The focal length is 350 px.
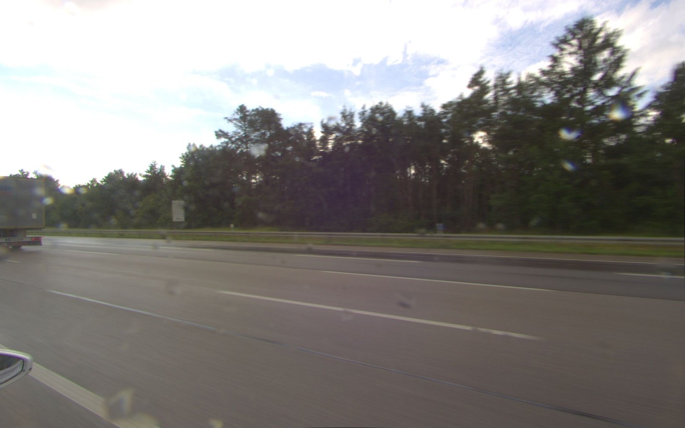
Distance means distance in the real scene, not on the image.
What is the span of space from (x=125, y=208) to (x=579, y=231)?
6797 cm

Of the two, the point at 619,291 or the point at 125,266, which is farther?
the point at 125,266

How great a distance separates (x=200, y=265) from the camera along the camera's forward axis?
12787mm

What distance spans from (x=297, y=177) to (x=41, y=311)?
33187 millimetres

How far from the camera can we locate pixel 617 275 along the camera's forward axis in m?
10.0

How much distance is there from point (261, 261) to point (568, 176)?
77.4 ft

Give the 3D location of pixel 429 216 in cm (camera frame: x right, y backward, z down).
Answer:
(1011, -4081, -45)

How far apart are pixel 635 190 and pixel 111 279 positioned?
1378 inches

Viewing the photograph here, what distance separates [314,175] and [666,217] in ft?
97.9

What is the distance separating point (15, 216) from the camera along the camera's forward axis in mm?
18801

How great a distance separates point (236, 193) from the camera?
48.4 meters

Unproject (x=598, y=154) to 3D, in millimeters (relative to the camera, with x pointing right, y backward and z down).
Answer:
(19343, -26533, -4833)

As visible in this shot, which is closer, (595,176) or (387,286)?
(387,286)

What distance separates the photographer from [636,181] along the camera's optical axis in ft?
78.8

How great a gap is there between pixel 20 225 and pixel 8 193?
173 centimetres

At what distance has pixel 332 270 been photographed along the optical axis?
1105 centimetres

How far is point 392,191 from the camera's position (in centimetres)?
3602

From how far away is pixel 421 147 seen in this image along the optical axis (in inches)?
1342

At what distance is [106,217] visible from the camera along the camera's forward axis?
211 feet

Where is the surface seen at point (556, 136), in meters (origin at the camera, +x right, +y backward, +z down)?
(15.88, -26.11, -6.01)

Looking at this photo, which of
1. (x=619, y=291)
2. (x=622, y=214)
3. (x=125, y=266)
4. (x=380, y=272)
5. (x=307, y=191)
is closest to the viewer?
(x=619, y=291)

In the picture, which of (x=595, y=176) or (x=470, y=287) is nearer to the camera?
(x=470, y=287)

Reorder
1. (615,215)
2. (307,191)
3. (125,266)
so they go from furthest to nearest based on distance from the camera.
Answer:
(307,191), (615,215), (125,266)
